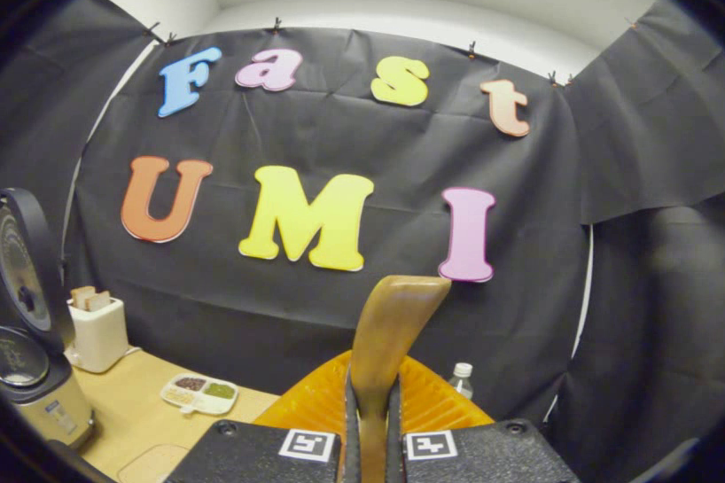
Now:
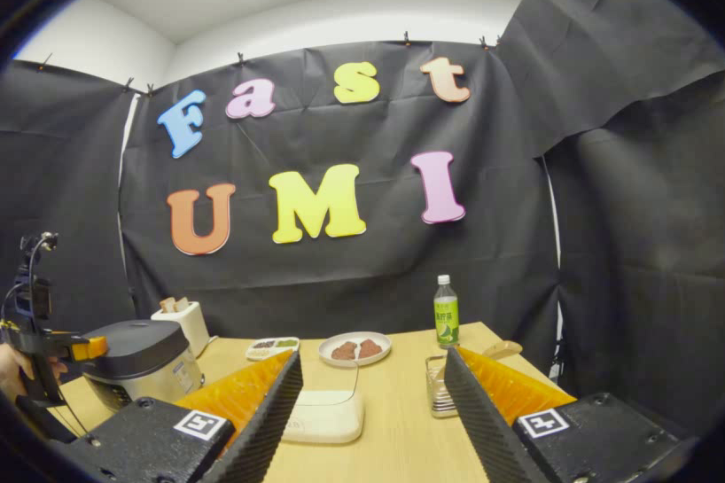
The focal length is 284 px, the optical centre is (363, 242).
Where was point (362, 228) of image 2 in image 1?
[357, 264]
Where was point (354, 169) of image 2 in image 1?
[368, 186]
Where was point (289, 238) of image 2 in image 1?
[259, 253]
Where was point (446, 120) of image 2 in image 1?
[495, 154]
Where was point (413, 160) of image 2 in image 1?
[446, 194]
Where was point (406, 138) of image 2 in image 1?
[443, 164]
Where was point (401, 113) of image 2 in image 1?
[445, 132]
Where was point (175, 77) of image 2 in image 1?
[201, 32]
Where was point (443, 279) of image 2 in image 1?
[464, 368]
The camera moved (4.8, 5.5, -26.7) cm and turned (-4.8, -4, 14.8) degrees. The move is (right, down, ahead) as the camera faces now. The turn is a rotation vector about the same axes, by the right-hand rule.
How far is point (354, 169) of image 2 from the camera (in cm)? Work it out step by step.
In image 1: (368, 186)
Lens distortion: too large to triangulate
Depth ≈ 104.8 cm
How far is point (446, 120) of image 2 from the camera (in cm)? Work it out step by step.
In image 1: (495, 154)
Lens distortion: too large to triangulate
Depth ≈ 102.1 cm
